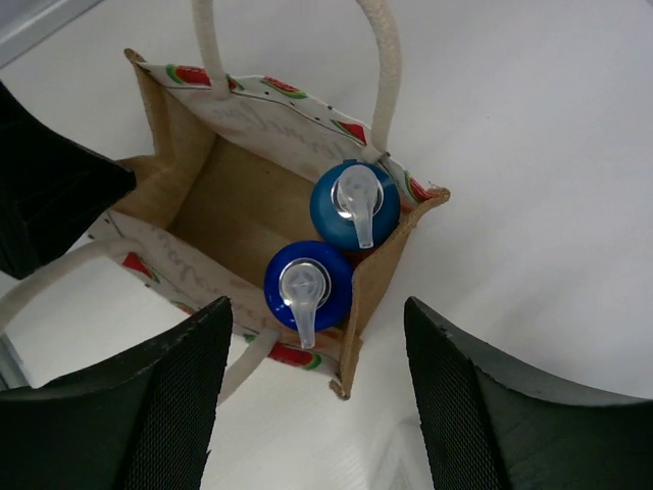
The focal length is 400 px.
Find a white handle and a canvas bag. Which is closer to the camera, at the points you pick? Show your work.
White handle: at (391, 46), depth ≈ 16.3 cm
Canvas bag: at (246, 145), depth ≈ 36.4 cm
Depths: 16.3 < 36.4
Closer: white handle
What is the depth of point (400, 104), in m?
0.394
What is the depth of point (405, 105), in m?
0.394
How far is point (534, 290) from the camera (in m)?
0.371
